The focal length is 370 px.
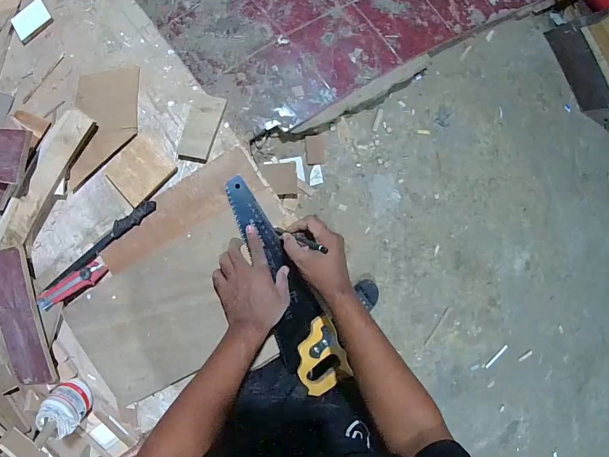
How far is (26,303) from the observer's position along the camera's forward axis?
519mm

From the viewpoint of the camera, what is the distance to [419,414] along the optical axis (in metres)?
0.40

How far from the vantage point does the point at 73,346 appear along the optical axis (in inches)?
23.03

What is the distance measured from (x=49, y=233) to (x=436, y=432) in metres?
0.72

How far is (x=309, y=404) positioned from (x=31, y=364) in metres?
0.53

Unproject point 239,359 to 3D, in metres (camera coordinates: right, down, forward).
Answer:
(-0.085, 0.172, 0.458)

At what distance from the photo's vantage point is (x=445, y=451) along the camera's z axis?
0.34 meters

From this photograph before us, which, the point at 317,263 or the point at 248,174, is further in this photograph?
the point at 248,174

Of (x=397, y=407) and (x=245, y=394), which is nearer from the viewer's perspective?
(x=397, y=407)

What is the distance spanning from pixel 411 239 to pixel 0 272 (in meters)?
1.34

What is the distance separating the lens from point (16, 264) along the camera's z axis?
51.6 cm

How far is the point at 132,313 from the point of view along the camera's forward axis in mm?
580

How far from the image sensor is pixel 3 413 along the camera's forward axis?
53.1cm

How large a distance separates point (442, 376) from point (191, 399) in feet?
4.64

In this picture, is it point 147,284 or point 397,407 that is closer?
point 397,407

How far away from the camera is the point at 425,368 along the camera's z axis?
1485 millimetres

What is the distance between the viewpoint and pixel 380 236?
1.40 m

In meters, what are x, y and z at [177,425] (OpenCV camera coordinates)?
(-0.150, 0.234, 0.374)

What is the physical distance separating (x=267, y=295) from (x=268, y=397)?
0.17m

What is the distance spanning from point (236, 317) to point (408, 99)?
116.2cm

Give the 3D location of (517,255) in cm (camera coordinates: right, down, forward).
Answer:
(99.6, 8.6, 149.6)
